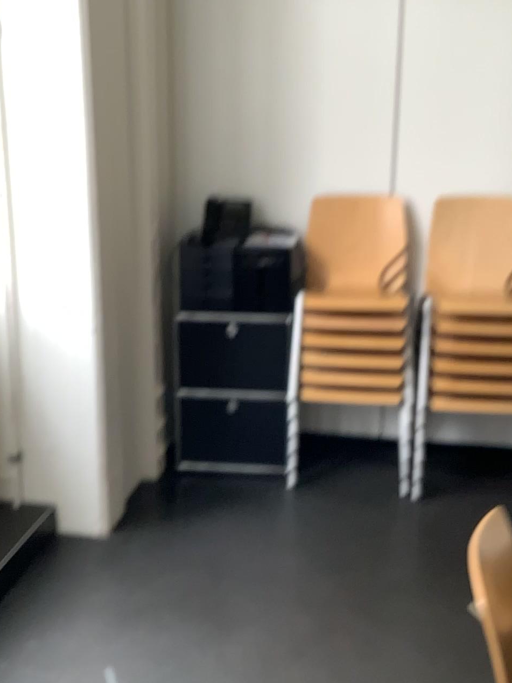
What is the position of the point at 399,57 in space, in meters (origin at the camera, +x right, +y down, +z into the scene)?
(0.61, -1.22, 3.74)

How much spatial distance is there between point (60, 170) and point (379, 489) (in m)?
1.82

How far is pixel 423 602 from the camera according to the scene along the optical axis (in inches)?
113

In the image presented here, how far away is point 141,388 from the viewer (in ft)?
11.8

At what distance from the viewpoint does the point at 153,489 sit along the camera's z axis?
12.1 feet

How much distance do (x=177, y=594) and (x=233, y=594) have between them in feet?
0.61

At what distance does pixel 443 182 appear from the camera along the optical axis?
3866 mm

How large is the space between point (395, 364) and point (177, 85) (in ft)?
5.30

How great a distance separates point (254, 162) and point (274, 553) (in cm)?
179

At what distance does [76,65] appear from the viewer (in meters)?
2.90

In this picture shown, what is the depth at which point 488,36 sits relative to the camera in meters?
3.66

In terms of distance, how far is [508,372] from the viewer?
3.66 metres

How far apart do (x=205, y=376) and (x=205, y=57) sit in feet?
4.71

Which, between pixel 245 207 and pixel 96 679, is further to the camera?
pixel 245 207

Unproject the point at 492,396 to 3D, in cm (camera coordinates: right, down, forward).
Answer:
(99, 23, 370)

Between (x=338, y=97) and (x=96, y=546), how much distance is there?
215cm

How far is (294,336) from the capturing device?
3.67 m

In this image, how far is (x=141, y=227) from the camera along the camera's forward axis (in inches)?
137

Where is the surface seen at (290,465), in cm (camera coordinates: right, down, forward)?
(15, 53, 379)
